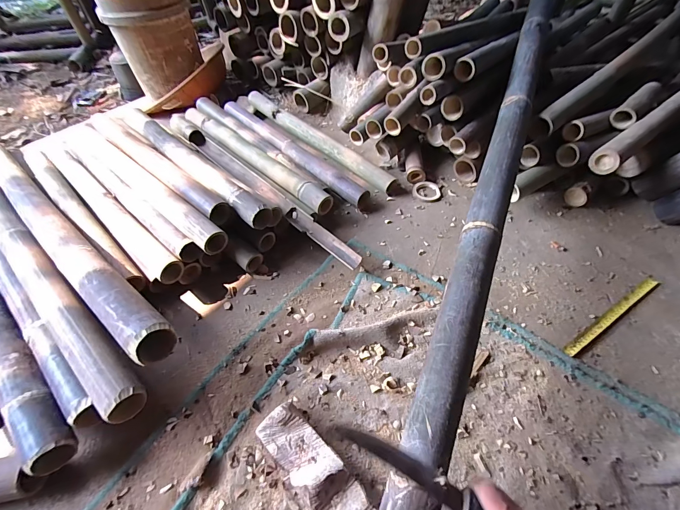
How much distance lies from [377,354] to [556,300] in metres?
0.40

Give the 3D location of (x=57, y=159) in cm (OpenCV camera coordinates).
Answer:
(-80.5, -27.1, 93.3)

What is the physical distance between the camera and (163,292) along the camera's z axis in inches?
28.57

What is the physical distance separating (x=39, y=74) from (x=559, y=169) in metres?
2.72

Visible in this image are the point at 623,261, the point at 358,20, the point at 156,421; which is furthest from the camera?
the point at 358,20

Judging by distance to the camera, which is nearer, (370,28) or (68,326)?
(68,326)

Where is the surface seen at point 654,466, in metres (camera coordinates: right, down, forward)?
(0.481, 0.323, 0.500)

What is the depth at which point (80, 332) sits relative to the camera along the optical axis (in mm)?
542

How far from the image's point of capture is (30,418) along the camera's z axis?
0.51 m

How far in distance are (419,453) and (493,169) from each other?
19.93 inches

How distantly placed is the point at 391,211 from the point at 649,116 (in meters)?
0.64

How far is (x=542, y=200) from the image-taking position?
86.8 centimetres

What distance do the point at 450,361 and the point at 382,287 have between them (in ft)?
0.98

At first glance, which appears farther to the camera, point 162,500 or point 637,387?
point 637,387

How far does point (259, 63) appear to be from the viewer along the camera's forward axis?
125.0 centimetres

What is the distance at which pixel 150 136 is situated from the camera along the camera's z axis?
90.3 cm

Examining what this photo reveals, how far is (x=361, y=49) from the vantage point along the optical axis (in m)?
1.04

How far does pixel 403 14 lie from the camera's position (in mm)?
964

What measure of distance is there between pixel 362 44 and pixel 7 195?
1059 millimetres

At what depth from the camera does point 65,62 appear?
6.672 ft

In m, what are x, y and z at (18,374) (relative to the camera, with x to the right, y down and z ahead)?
(-0.547, 0.204, 0.558)

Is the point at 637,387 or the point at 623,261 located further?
the point at 623,261

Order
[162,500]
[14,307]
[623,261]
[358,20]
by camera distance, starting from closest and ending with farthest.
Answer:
1. [162,500]
2. [14,307]
3. [623,261]
4. [358,20]
